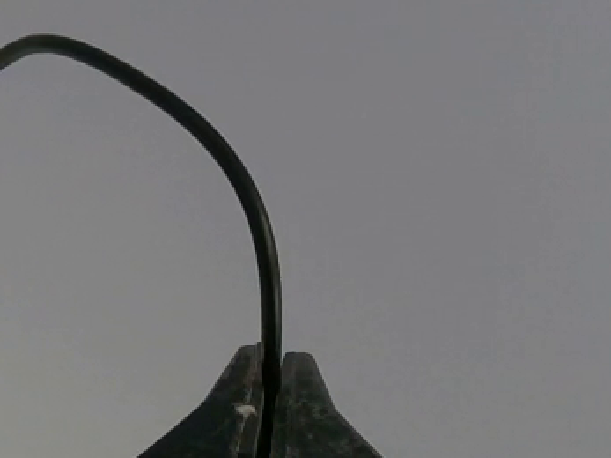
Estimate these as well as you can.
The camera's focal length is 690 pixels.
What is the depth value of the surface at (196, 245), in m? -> ~0.338 m
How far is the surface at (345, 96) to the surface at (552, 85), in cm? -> ~8.4 cm
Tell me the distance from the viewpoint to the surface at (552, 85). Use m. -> ~0.284 m
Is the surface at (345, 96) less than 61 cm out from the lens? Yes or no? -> Yes
